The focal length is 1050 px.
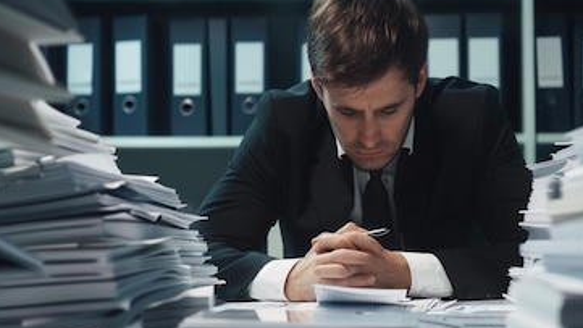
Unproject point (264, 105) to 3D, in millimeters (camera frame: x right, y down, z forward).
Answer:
(-65, -139, 2528)

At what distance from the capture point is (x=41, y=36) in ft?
2.59

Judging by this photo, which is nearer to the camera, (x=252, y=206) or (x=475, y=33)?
(x=252, y=206)

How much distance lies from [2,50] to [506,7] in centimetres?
258

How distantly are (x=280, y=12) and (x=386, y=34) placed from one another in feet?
3.81

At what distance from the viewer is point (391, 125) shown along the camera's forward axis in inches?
88.8

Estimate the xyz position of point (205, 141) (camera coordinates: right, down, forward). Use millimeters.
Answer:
(-236, -63, 2931)

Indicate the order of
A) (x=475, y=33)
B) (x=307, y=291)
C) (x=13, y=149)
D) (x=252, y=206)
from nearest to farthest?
1. (x=13, y=149)
2. (x=307, y=291)
3. (x=252, y=206)
4. (x=475, y=33)

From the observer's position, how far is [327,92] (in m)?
2.20

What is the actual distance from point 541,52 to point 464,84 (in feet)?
1.21

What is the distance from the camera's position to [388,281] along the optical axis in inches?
72.2

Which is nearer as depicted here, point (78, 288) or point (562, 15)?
point (78, 288)

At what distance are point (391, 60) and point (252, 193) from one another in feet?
1.63

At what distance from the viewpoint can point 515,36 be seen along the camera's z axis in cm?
321

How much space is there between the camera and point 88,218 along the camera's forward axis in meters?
0.91

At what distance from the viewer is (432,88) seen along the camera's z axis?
2.59 meters

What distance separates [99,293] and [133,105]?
2.14 m

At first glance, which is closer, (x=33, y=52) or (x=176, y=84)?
(x=33, y=52)

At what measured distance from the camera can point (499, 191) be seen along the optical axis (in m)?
2.44

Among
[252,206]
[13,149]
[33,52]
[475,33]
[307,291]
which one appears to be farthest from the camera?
[475,33]

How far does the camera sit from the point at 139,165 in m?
3.32

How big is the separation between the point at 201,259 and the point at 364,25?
3.39ft

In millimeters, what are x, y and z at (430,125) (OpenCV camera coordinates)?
(334, -93, 2511)
